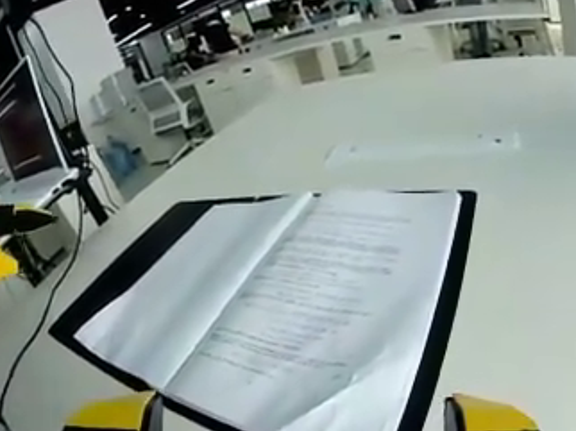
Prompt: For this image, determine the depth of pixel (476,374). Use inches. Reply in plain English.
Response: The camera sees pixel (476,374) at a depth of 8.2 inches.

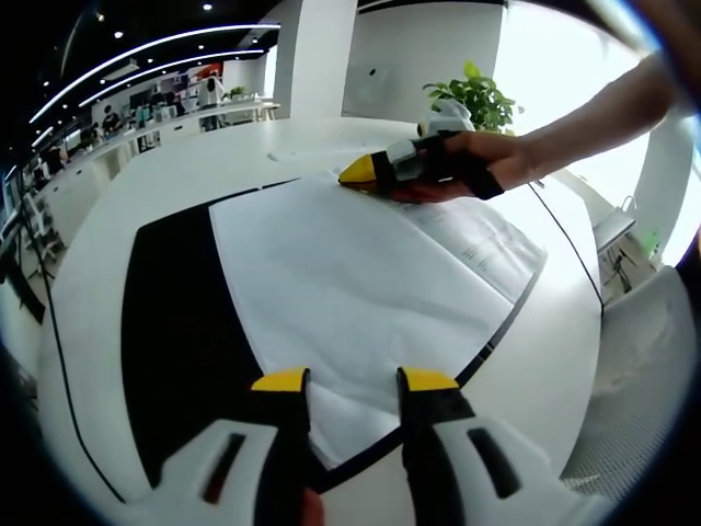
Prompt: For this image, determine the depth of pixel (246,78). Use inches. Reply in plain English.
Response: The camera sees pixel (246,78) at a depth of 169.7 inches.

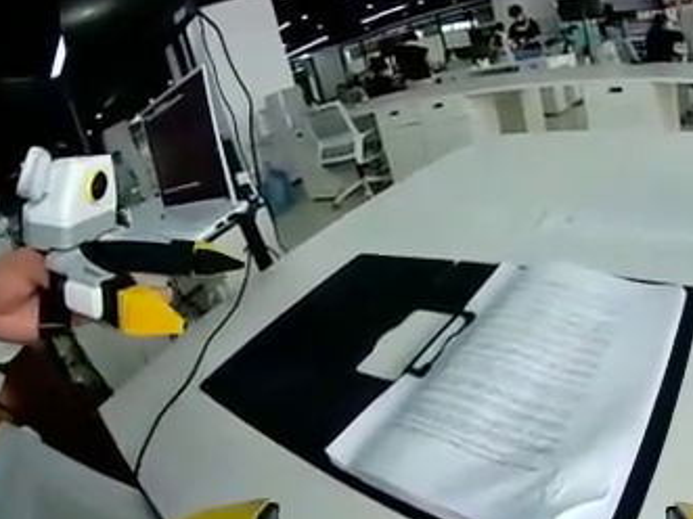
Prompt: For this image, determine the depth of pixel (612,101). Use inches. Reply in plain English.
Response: The camera sees pixel (612,101) at a depth of 76.8 inches.

